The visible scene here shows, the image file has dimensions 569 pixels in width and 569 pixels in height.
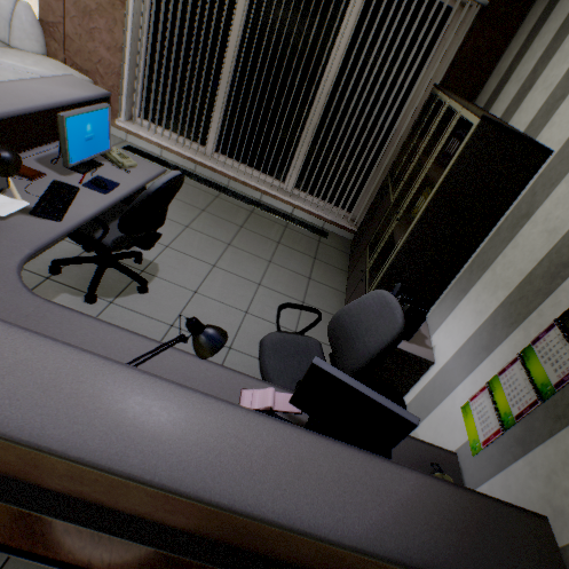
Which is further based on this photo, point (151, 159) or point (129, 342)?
point (151, 159)

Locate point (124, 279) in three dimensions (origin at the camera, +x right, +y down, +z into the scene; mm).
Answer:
(-1367, -24, 3296)

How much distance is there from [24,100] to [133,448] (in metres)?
2.48

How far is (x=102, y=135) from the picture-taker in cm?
300

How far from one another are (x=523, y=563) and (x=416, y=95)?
4822mm

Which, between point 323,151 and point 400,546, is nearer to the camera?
point 400,546

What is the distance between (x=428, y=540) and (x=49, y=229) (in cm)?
247

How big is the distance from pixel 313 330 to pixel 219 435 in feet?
8.24

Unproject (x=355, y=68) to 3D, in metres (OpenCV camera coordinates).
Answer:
(0.89, -2.62, 4.61)

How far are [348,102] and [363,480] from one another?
473 cm

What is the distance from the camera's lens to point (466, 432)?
202 cm

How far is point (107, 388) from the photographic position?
1159mm

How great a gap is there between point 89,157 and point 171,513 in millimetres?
2627

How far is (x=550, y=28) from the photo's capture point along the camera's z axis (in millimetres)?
3161

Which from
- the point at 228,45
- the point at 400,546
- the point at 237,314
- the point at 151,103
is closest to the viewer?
the point at 400,546

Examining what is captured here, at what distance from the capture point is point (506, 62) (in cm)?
382

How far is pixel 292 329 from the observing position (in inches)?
139

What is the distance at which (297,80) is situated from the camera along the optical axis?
178 inches

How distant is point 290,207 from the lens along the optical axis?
217 inches

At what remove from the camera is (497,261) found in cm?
245

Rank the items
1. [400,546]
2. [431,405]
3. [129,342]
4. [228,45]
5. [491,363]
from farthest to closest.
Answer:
[228,45] > [431,405] > [491,363] > [129,342] > [400,546]

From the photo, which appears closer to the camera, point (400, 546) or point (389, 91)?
point (400, 546)

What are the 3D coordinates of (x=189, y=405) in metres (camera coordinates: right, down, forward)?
(-0.31, 0.40, 1.20)
